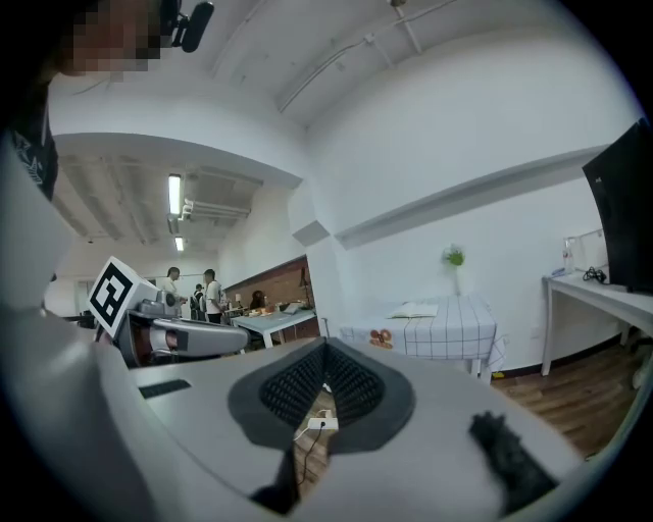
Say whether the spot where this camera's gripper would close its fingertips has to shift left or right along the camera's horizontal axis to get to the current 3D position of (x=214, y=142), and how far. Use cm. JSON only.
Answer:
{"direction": "left", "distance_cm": 90.3}

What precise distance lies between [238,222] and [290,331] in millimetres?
2908

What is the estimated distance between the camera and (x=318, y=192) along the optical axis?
1.469 meters

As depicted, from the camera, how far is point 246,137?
110.1 centimetres

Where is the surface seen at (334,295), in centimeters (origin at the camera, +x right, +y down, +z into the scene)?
(5.9, 32.7, 141.7)

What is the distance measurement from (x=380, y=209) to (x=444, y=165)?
568mm

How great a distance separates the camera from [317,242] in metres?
1.551

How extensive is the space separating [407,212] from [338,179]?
0.724m

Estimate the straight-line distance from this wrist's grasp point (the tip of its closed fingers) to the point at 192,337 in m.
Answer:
0.123

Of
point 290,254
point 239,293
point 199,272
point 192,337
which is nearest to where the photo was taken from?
point 192,337

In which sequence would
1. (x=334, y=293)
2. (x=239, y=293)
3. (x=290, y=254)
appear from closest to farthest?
(x=334, y=293) → (x=290, y=254) → (x=239, y=293)

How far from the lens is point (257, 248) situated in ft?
8.720

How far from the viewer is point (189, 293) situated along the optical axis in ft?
13.674

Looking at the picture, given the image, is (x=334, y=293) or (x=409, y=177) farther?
(x=334, y=293)

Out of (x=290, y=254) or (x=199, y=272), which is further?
(x=199, y=272)

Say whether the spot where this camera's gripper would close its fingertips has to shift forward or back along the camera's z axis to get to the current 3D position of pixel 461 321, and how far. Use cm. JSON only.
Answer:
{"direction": "forward", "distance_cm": 39.6}

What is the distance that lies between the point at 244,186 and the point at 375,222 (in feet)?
8.826

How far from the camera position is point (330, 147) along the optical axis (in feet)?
4.798

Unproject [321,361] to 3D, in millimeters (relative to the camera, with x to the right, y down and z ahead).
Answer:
(-4, 74, 100)

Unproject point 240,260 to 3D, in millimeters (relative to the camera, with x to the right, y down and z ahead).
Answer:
(-2044, 3, 3306)

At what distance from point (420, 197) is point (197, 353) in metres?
1.243

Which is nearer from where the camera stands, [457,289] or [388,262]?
[457,289]

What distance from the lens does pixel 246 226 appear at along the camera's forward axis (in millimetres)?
3071

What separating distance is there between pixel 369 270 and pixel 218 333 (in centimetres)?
134.3

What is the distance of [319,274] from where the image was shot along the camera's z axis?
5.043ft

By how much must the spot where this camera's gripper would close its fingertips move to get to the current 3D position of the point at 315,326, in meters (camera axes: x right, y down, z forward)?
(-0.148, 0.799, 1.769)

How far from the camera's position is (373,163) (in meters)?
1.150
